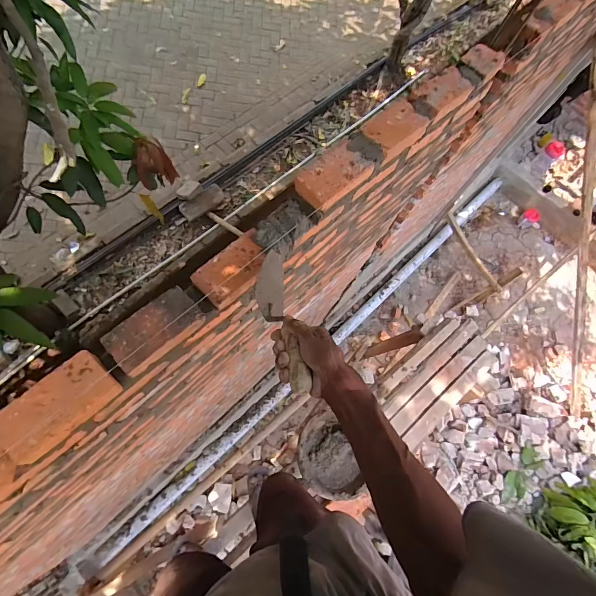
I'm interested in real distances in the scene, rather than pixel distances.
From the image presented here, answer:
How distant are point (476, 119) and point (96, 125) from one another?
4.572 feet

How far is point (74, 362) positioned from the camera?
0.568m

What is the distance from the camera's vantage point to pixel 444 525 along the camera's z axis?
36.5 cm

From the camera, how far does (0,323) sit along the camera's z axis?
137.8 cm

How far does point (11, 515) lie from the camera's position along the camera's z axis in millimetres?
657

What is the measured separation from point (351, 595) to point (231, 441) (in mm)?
2203

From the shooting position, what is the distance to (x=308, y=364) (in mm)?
495

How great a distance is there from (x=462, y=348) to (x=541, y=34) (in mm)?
1021

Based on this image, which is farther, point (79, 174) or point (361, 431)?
point (79, 174)

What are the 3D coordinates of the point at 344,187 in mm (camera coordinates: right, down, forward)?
(89, -212, 707)

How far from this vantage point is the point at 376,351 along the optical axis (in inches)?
82.21

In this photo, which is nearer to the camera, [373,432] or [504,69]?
[373,432]

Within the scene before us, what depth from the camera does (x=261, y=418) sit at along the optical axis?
8.306ft

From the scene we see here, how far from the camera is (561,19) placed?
1.012m

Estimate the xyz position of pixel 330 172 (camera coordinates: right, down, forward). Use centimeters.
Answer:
(6.3, -24.1, 70.4)

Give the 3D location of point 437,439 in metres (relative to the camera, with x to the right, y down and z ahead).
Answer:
(1.002, 1.015, 2.637)

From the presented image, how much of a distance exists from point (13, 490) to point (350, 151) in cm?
81.8

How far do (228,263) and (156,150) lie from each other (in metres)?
1.213

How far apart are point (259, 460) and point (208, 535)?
57.52 inches

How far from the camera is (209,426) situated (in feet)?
7.333

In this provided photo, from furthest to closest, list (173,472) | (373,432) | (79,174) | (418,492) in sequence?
(173,472)
(79,174)
(373,432)
(418,492)

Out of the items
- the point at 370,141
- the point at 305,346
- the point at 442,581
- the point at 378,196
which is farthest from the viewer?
the point at 378,196

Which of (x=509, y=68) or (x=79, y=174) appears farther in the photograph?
(x=79, y=174)
